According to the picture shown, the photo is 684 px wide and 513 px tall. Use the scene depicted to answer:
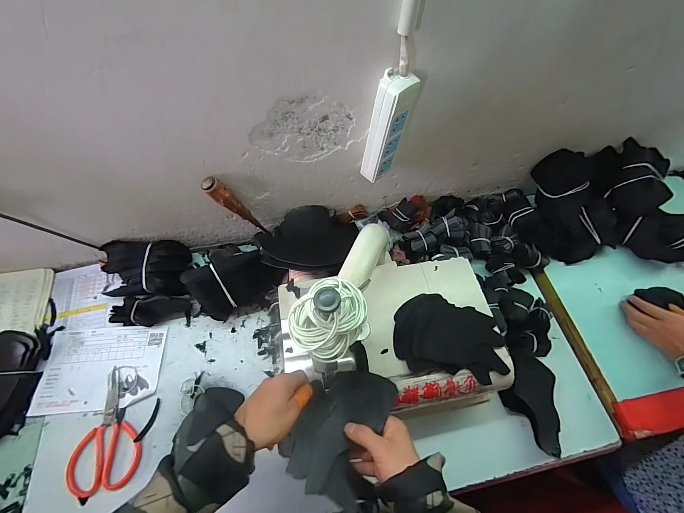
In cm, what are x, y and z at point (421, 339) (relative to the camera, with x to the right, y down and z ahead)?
(11.6, 12.2, 42.8)

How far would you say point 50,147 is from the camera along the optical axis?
453mm

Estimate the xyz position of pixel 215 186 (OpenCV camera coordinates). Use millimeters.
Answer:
(-207, -115, 478)

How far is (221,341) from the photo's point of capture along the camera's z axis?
582 mm

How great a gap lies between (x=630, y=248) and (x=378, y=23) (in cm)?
75.7

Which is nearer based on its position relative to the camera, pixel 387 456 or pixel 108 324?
pixel 387 456

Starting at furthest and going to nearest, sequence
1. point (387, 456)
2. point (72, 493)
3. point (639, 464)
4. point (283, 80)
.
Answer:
point (639, 464), point (72, 493), point (283, 80), point (387, 456)

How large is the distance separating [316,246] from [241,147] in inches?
9.37

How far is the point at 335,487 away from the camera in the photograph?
33.6 centimetres

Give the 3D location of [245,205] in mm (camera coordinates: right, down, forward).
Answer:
(-189, -100, 571)

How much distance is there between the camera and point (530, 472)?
19.80 inches

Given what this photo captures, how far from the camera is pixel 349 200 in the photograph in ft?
2.100

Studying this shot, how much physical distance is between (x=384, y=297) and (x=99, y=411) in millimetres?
539

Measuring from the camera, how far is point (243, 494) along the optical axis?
0.485 meters

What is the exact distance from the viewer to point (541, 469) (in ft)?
1.664

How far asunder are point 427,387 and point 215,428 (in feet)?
0.941

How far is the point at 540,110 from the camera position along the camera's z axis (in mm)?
520

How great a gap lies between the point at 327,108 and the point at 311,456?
464mm

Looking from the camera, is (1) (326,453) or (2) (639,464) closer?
(1) (326,453)

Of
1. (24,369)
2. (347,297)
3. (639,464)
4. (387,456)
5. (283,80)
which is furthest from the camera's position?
(639,464)

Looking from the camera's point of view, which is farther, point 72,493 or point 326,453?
point 72,493

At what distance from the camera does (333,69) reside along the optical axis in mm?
381

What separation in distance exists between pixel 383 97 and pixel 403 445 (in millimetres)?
434
